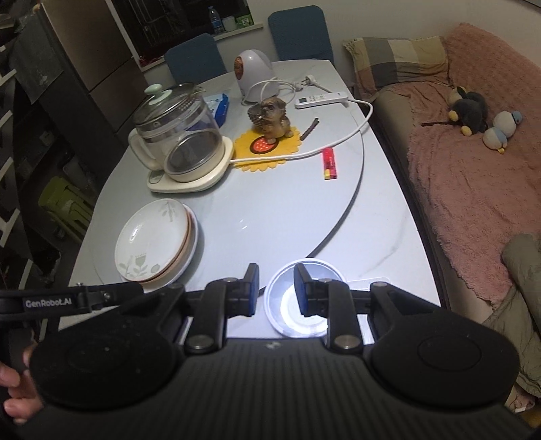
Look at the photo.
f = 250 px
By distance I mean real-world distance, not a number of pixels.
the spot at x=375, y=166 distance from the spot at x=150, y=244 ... 487 millimetres
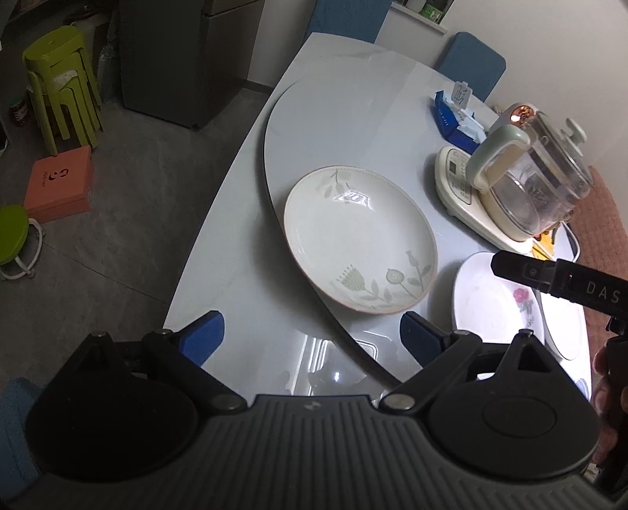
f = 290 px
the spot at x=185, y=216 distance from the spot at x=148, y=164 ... 380 millimetres
